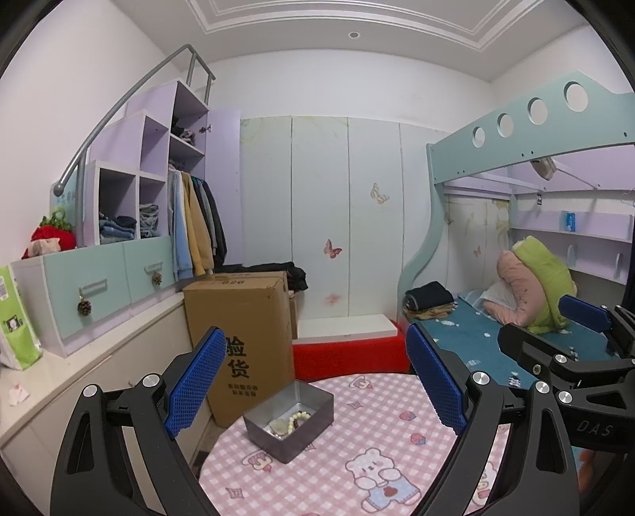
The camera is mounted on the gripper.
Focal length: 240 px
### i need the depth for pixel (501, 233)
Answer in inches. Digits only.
66.9

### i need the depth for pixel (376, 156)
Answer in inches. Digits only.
63.1

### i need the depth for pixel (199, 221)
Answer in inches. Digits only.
47.1

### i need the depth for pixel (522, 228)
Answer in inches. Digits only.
59.7

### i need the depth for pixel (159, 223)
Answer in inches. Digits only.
41.3

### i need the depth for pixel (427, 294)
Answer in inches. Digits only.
60.5

